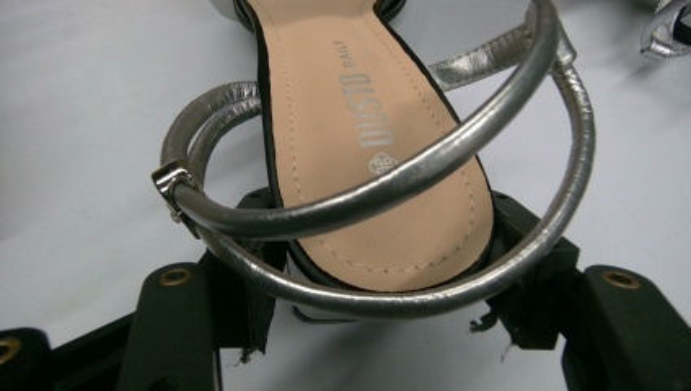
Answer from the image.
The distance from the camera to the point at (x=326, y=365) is 11 cm.
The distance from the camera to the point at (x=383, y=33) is 11 cm.
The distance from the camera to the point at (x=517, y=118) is 17 cm.
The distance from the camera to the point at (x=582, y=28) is 20 cm.
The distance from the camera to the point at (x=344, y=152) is 8 cm.
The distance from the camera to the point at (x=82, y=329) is 11 cm.
